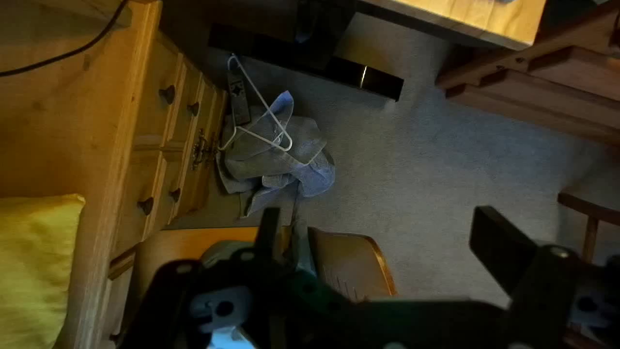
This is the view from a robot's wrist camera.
Operator: Estimate how far from the lens the spot at 532,103 is. In meters, please. Leave out the unit.
Robot: 1.06
Operator: Which is the more faraway one, the spot at 435,124 or the spot at 193,313?
Robot: spot at 435,124
Operator: Measure the spot at 211,201 to the spot at 435,124, straight line. In meters, please. Leave out the unit.
Robot: 0.82
Operator: Tell me how far it is between the spot at 362,223 and the spot at 578,200. In meters, please. Leave out the unit.
Robot: 0.77
